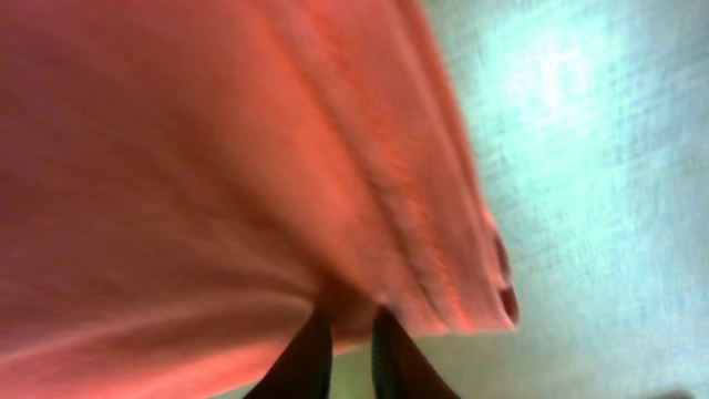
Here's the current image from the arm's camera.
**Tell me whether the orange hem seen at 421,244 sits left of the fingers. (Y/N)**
N

